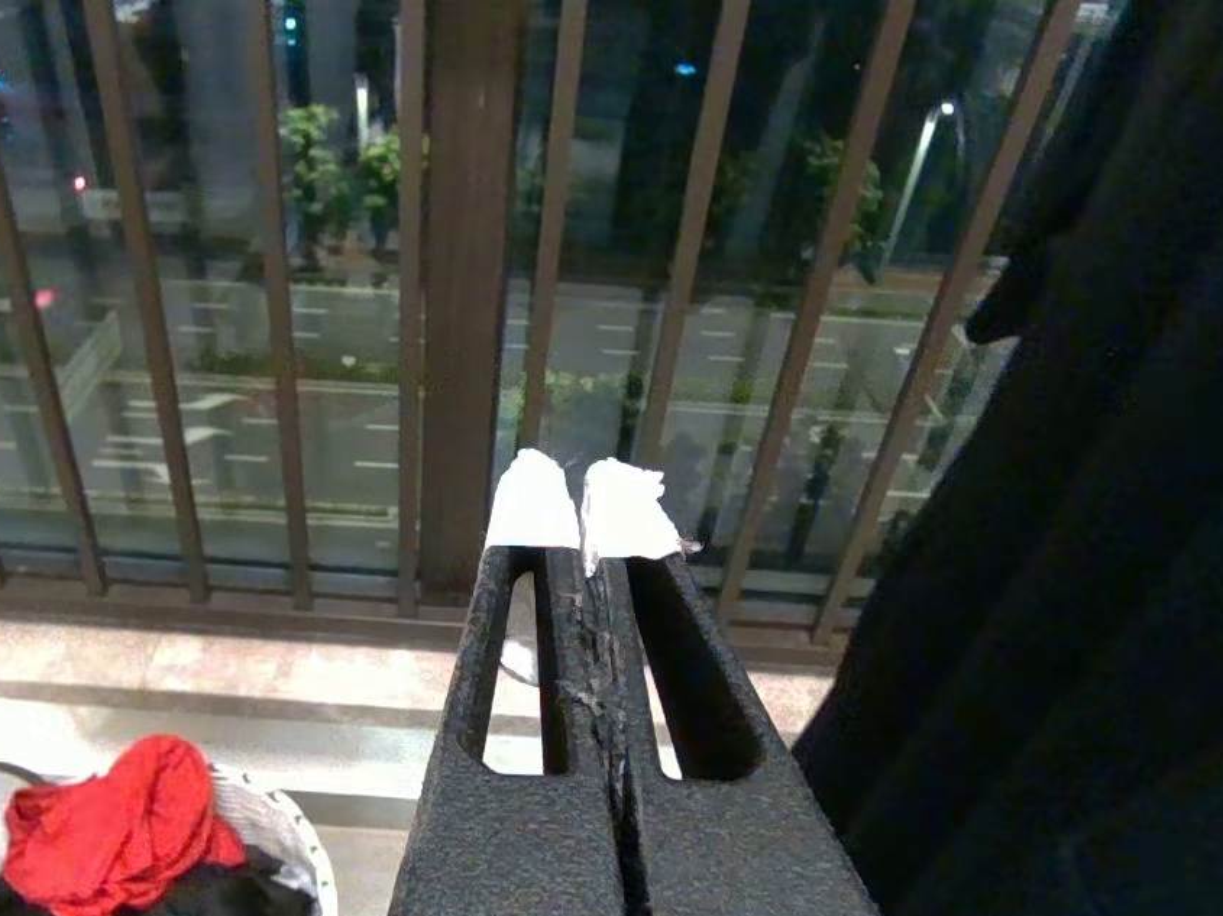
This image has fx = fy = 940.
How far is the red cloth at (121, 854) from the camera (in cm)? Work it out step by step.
True span ~ 12.8 cm
Endpoints: (89, 778), (144, 909)
Apparent span = sqrt((144 - 89)**2 + (909 - 778)**2) = 142 px
Distance = focal length * true span / apparent span = 940 * 12.8 / 142 = 84.7 cm
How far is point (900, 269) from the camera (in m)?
0.842
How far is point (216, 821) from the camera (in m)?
0.884
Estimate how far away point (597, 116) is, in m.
0.771
